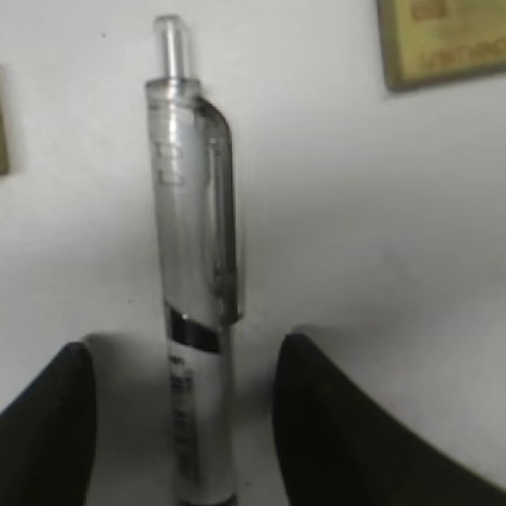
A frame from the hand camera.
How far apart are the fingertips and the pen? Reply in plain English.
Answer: Looks like 21 millimeters.
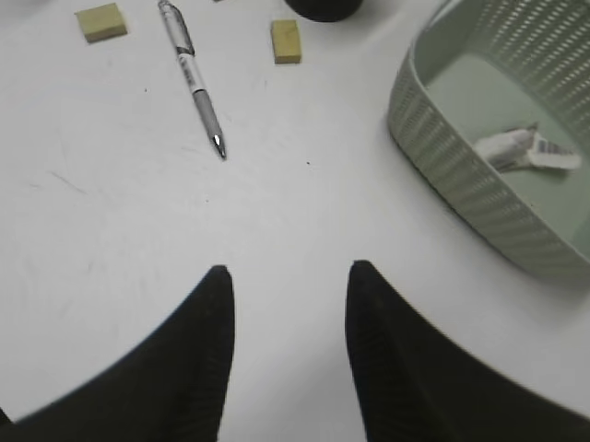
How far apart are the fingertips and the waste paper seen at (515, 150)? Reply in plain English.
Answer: Looks like 291 millimeters.
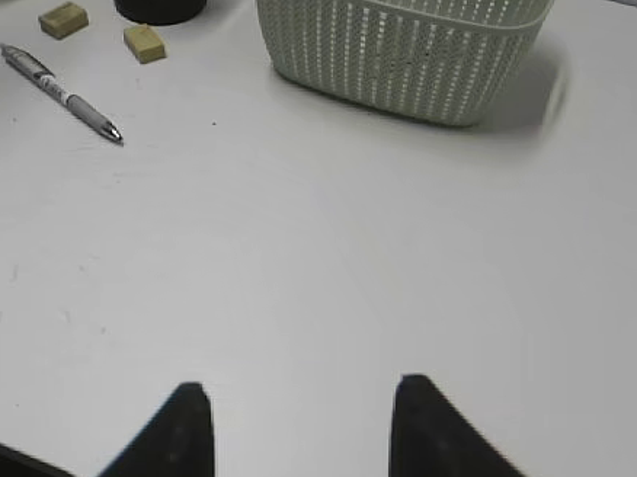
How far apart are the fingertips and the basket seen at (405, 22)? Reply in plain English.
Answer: Looks like 386 millimeters.
